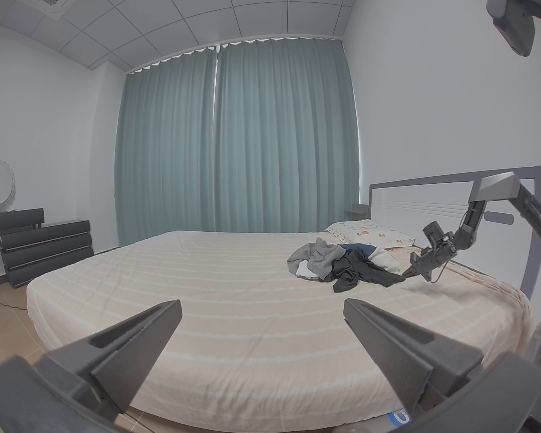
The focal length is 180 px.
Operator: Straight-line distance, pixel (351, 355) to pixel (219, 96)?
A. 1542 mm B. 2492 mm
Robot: B. 2492 mm
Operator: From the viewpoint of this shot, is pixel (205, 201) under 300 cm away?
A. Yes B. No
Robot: A. Yes
